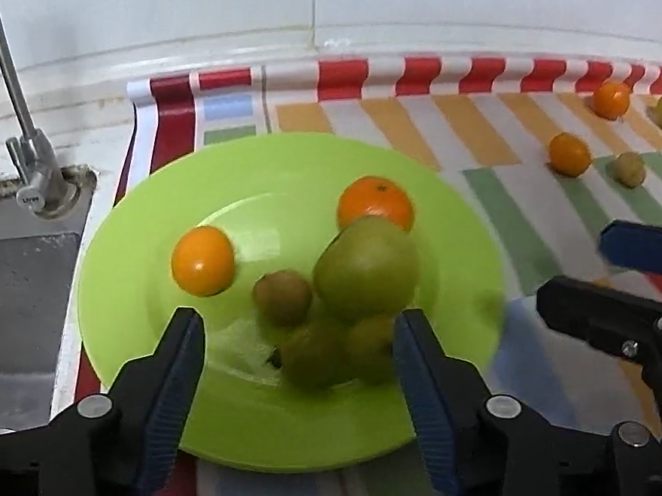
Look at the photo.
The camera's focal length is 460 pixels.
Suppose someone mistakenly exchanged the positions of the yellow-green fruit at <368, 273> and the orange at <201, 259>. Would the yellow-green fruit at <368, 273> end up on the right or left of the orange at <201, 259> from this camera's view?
Left.

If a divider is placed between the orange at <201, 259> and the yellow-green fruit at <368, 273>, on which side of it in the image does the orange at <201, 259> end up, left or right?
Left.

